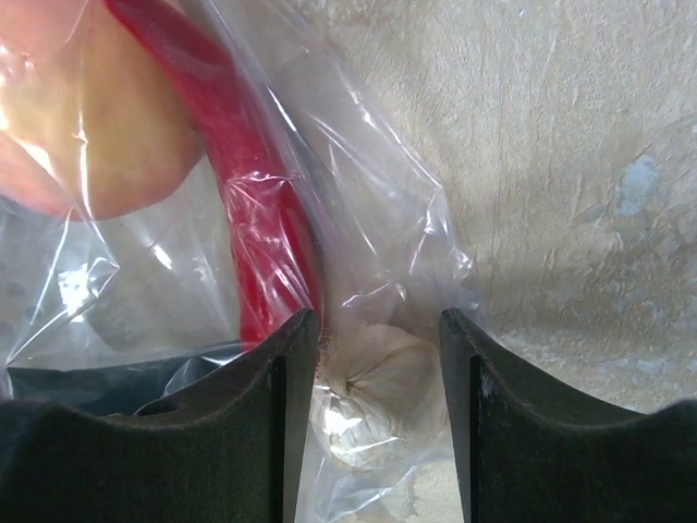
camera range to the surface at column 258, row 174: 6.0 in.
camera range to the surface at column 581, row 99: 4.2 in.
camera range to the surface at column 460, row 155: 5.0 in.
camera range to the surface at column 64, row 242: 7.7 in.
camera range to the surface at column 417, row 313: 6.1 in.
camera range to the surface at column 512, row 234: 5.1 in.
